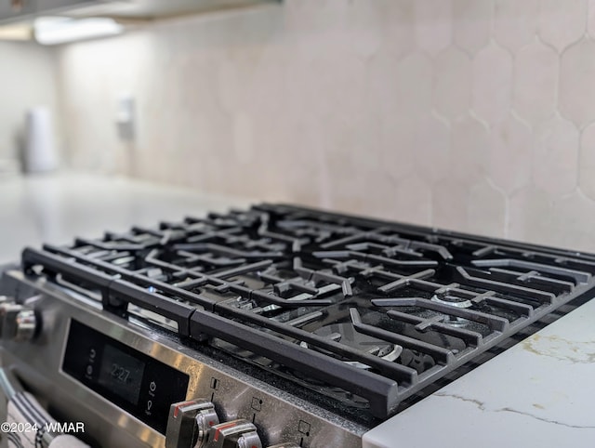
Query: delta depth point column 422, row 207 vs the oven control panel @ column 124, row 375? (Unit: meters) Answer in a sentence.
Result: Point column 422, row 207 sits 0.53m further back.
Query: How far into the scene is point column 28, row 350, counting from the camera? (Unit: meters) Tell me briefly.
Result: Around 1.81m.
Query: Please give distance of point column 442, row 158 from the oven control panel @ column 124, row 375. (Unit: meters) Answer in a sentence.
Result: It comes to 0.82m.
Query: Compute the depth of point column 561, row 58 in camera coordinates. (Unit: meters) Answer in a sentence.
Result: Point column 561, row 58 sits about 1.80m away.
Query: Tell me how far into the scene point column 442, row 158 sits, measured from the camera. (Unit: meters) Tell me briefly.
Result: 2.03m, roughly.
